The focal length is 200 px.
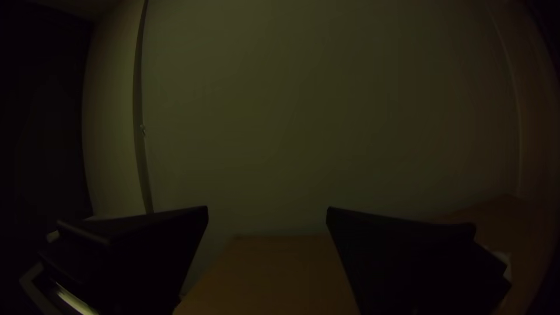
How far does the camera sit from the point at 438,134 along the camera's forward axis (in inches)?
19.60

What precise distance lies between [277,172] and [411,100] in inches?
19.91

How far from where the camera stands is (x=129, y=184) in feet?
2.388

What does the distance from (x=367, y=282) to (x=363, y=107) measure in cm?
58.3

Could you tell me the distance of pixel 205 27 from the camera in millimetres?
608

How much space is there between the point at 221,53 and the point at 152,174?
1.702 feet

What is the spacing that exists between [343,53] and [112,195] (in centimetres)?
114.2

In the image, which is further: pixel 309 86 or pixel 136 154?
pixel 136 154

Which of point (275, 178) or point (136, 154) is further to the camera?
point (136, 154)

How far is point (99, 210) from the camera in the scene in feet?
2.616

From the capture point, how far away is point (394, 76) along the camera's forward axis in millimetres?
516

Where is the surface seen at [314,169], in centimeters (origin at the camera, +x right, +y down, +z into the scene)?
(13.8, 2.8, 58.8)

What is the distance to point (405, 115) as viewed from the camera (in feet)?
1.708

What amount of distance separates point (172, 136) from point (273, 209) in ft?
1.423

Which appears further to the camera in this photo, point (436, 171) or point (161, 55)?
point (161, 55)

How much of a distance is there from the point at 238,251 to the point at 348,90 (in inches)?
22.29

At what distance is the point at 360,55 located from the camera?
0.529 meters

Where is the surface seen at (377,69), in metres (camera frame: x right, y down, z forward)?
(0.348, -0.286, 0.525)

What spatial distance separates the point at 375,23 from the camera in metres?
0.502

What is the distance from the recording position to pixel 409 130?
1.714 feet

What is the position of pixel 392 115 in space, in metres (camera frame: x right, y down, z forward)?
(0.388, -0.137, 0.531)
